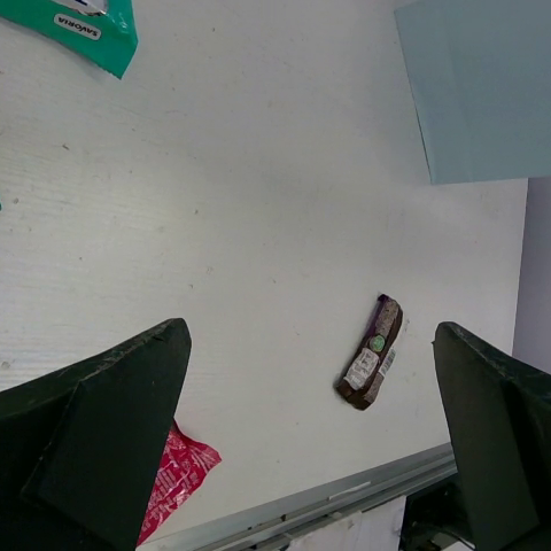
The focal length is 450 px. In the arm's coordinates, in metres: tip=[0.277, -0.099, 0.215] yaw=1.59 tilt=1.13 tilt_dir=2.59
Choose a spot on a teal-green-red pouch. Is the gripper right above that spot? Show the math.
Teal-green-red pouch: pixel (95, 28)
Where the gripper would land: (79, 301)
Gap right in the picture ≈ -0.004 m
Gap up in the picture ≈ 0.158 m
Picture right, in the arm's axes = (cos(yaw), sin(yaw)) = (cos(1.59), sin(1.59)) = (-0.019, 1.000)
Picture up, in the arm's axes = (-sin(yaw), cos(yaw)) = (-1.000, -0.019)
Move = gap right × picture right + gap up × picture up = -0.004 × (-0.019, 1.000) + 0.158 × (-1.000, -0.019) = (-0.158, -0.007) m
Target = tip + move = (0.277, -0.099) + (-0.158, -0.007) = (0.119, -0.106) m
Distance to move = √((-0.158)² + (-0.007)²) = 0.158 m
Lined up (within 0.02 m)? 0.158 ≥ 0.02, so no
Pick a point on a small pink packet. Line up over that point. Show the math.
Small pink packet: pixel (187, 459)
Where the gripper would land: (79, 301)
Gap right in the picture ≈ 0.061 m
Gap up in the picture ≈ -0.112 m
Picture right, in the arm's axes = (cos(yaw), sin(yaw)) = (cos(1.59), sin(1.59)) = (-0.019, 1.000)
Picture up, in the arm's axes = (-sin(yaw), cos(yaw)) = (-1.000, -0.019)
Move = gap right × picture right + gap up × picture up = 0.061 × (-0.019, 1.000) + (-0.112) × (-1.000, -0.019) = (0.111, 0.063) m
Target = tip + move = (0.277, -0.099) + (0.111, 0.063) = (0.388, -0.036) m
Distance to move = √(0.111² + 0.063²) = 0.128 m
Lined up to begin with (within 0.02 m)? 0.128 ≥ 0.02, so no
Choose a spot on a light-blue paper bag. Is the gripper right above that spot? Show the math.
Light-blue paper bag: pixel (529, 86)
Where the gripper would land: (79, 301)
Gap right in the picture ≈ 0.363 m
Gap up in the picture ≈ 0.204 m
Picture right, in the arm's axes = (cos(yaw), sin(yaw)) = (cos(1.59), sin(1.59)) = (-0.019, 1.000)
Picture up, in the arm's axes = (-sin(yaw), cos(yaw)) = (-1.000, -0.019)
Move = gap right × picture right + gap up × picture up = 0.363 × (-0.019, 1.000) + 0.204 × (-1.000, -0.019) = (-0.211, 0.359) m
Target = tip + move = (0.277, -0.099) + (-0.211, 0.359) = (0.066, 0.260) m
Distance to move = √((-0.211)² + 0.359²) = 0.416 m
Lined up (within 0.02 m)? 0.416 ≥ 0.02, so no
